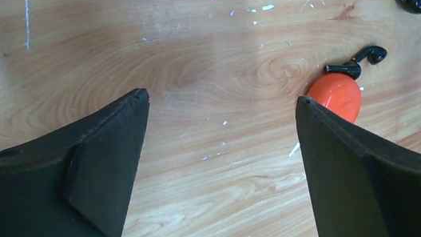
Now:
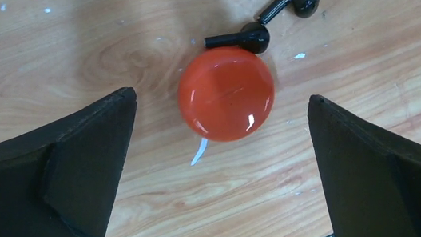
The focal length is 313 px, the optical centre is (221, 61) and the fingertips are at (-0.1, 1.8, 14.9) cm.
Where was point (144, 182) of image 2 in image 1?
[259, 166]
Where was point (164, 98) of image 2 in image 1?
[292, 102]
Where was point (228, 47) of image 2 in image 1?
[339, 73]
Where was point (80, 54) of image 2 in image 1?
[260, 58]
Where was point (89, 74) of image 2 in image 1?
[259, 74]
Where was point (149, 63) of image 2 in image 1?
[293, 75]
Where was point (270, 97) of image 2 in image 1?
[358, 110]
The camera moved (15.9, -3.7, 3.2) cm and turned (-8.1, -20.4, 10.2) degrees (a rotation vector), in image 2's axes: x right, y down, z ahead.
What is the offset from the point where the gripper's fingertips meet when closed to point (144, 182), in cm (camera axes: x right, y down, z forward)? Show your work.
Match in image 1: (259, 166)
Lens distortion: small
With the camera's turn undone = (259, 166) rotated by (8.1, 20.4, -10.2) degrees = (395, 109)
Parallax in x = 395 − 144 = 251 px
Pixels from centre = 395 − 221 = 174 px
Depth = (focal length × move right − pixels from centre × move ahead) / parallax = (313 × 15.9 − 174 × 3.2) / 251 = (4976.7 − 556.8) / 251 = 4419.9 / 251 = 17.6 cm
Right of the camera = (x − centre x) × depth / focal length = (144 − 221) × 17.6 / 313 = -4.3 cm
Down from the camera = (y − centre y) × depth / focal length = (182 − 61) × 17.6 / 313 = 6.8 cm
From the fingertips = (right, down, depth) − fingertips = (-4.3, 6.8, 17.6) − (-0.1, 1.8, 14.9) = (-4.2, 5.0, 2.7) cm
Would closing now pinch that exact spot? no
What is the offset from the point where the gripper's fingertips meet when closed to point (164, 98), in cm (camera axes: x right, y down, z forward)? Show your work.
Match in image 1: (292, 102)
Lens distortion: small
With the camera's turn undone = (292, 102) rotated by (8.1, 20.4, -10.2) degrees = (428, 34)
Parallax in x = 428 − 164 = 264 px
Pixels from centre = 428 − 221 = 207 px
Depth = (focal length × move right − pixels from centre × move ahead) / parallax = (313 × 15.9 − 207 × 3.2) / 264 = (4976.7 − 662.4) / 264 = 4314.3 / 264 = 16.3 cm
Right of the camera = (x − centre x) × depth / focal length = (164 − 221) × 16.3 / 313 = -3.0 cm
Down from the camera = (y − centre y) × depth / focal length = (98 − 61) × 16.3 / 313 = 1.9 cm
From the fingertips = (right, down, depth) − fingertips = (-3.0, 1.9, 16.3) − (-0.1, 1.8, 14.9) = (-2.9, 0.1, 1.4) cm
Would closing now pinch that exact spot? maybe
